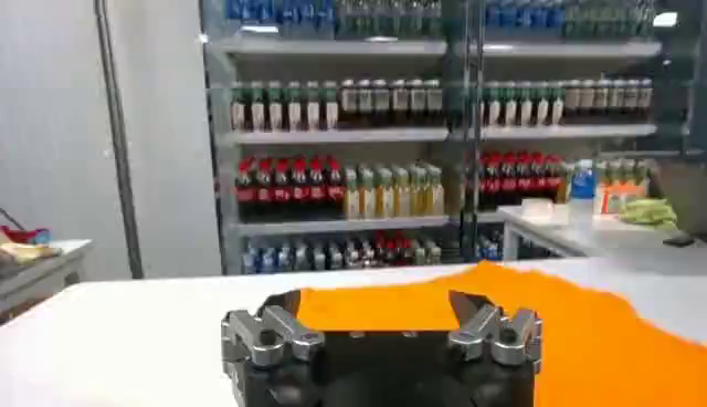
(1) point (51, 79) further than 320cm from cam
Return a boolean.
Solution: False
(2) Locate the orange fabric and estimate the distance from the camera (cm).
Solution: (574, 333), 53cm
